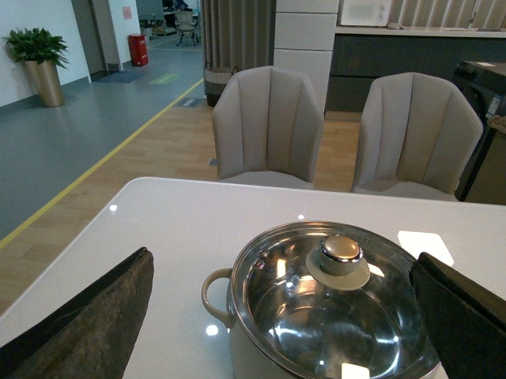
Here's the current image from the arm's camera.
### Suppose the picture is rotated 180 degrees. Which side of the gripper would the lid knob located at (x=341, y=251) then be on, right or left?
Left

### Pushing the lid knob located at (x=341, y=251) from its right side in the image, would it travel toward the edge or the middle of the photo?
The middle

